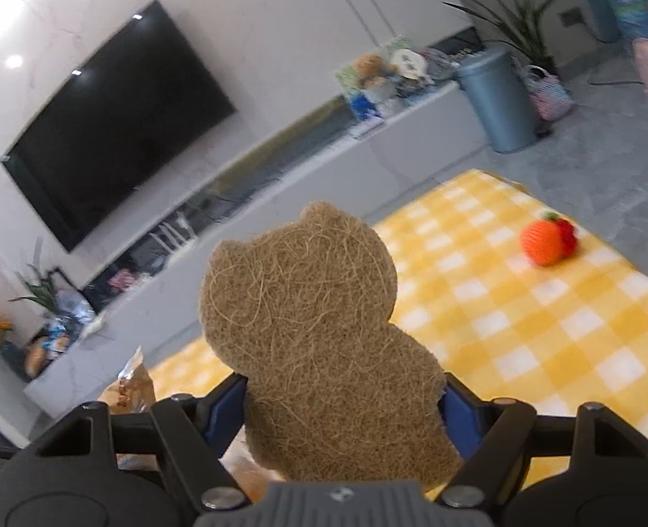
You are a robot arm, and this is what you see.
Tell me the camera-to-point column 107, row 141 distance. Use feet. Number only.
5.3
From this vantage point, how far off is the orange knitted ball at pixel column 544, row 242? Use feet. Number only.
1.0
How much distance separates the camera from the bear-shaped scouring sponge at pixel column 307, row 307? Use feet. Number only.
0.4
